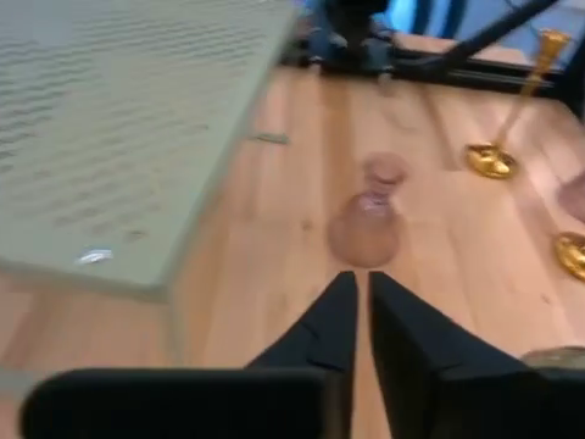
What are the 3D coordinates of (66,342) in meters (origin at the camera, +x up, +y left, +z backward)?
(-0.090, 0.164, -0.301)

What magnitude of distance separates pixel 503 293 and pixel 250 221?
0.252 m

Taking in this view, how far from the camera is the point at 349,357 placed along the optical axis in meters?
0.062

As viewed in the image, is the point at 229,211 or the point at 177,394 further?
the point at 229,211

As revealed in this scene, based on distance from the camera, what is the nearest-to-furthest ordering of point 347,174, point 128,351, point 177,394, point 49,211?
1. point 177,394
2. point 49,211
3. point 128,351
4. point 347,174

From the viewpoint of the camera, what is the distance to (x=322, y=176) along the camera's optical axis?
1.467 feet

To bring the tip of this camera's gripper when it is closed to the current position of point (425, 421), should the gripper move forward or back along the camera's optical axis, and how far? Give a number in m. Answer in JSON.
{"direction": "back", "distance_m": 0.048}

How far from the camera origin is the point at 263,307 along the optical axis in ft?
1.080

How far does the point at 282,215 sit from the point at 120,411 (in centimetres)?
36.6

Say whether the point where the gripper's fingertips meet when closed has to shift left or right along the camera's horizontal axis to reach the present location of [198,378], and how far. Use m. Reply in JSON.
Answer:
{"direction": "left", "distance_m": 0.028}

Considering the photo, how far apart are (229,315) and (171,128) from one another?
0.159 metres

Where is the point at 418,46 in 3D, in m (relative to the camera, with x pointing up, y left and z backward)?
(0.302, -0.221, -0.673)

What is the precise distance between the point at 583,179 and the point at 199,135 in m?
0.439

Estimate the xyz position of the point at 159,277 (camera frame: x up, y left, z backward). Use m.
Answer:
(-0.023, 0.052, -0.161)

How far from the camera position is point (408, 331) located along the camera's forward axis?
6.9 cm

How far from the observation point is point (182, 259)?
17.7cm

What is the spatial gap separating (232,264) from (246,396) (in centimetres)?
32.7

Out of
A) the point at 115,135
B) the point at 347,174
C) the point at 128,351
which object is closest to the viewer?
the point at 115,135

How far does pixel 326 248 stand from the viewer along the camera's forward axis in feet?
1.236

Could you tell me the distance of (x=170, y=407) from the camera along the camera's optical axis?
3.7 centimetres

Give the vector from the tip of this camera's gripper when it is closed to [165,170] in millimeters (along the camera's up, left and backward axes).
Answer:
(45, 84, -97)

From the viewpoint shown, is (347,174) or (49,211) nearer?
(49,211)

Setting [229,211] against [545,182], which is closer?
[229,211]

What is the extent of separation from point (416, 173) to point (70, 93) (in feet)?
1.163

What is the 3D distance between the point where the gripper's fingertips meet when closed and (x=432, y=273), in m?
0.280

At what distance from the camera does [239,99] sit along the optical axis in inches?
10.00

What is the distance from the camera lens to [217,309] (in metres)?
0.326
